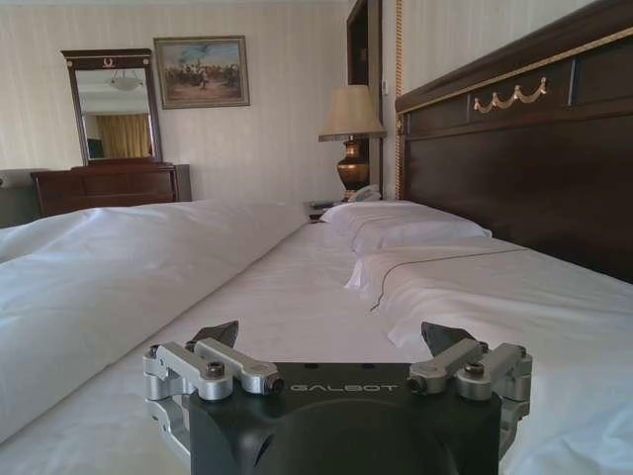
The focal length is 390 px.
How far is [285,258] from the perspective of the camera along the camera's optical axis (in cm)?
135.8

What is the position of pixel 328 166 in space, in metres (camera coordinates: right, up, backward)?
(0.166, 0.728, -3.839)

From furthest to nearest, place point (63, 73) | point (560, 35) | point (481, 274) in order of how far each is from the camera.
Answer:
point (63, 73)
point (560, 35)
point (481, 274)

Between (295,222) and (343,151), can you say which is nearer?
(295,222)

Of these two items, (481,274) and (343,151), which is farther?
(343,151)

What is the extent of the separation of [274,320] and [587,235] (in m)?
0.728

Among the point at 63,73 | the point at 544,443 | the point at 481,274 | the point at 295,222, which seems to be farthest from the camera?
the point at 63,73

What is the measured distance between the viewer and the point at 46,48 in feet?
11.144

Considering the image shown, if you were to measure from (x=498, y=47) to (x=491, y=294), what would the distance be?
0.962 metres

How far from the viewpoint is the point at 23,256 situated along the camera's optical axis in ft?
2.280

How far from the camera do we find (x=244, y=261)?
1174 mm

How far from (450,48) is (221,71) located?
8.447 ft

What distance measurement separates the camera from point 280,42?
3561mm

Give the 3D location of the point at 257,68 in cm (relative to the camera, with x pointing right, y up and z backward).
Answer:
(-50.8, 160.0, -359.3)

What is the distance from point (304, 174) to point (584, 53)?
308.7 cm

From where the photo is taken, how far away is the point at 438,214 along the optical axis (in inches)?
56.44

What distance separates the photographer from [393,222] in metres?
1.349

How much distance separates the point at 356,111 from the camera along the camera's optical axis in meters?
2.376

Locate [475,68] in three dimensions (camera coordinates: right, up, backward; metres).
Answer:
(0.531, 0.559, -1.251)

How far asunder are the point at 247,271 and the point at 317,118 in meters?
2.843

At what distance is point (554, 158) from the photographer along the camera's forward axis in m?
0.948

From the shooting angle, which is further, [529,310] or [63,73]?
[63,73]

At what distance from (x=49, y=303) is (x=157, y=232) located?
303mm
